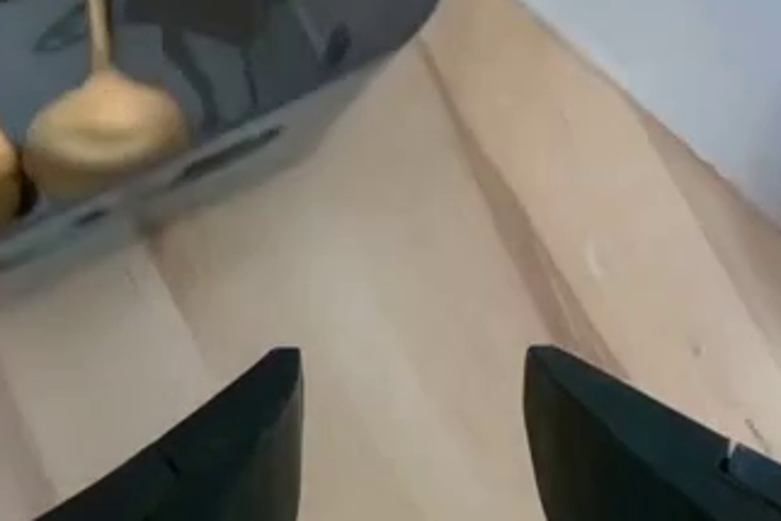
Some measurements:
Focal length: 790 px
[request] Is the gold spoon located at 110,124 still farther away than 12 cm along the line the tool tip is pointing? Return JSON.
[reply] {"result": false}
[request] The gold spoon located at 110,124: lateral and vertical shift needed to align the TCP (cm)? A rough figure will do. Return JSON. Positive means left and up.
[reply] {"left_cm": 7, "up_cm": 2}
